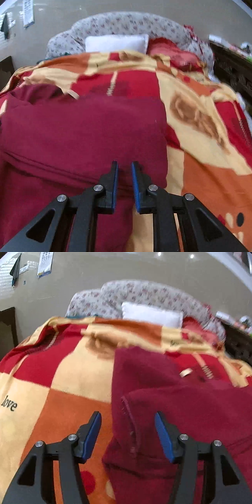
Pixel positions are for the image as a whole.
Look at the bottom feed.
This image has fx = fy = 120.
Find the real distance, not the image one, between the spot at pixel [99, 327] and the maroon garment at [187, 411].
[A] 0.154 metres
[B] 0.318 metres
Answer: [B]
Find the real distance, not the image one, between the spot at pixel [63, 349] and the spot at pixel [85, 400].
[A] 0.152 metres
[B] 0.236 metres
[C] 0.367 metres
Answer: [A]
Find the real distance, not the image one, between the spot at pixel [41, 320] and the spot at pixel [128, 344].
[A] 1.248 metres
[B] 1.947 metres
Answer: [A]
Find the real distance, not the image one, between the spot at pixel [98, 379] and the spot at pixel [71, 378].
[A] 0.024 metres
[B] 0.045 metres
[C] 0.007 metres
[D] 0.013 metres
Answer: [B]
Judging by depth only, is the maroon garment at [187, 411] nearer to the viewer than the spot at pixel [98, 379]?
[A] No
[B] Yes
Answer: [B]
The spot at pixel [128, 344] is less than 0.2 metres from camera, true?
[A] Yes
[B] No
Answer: [B]
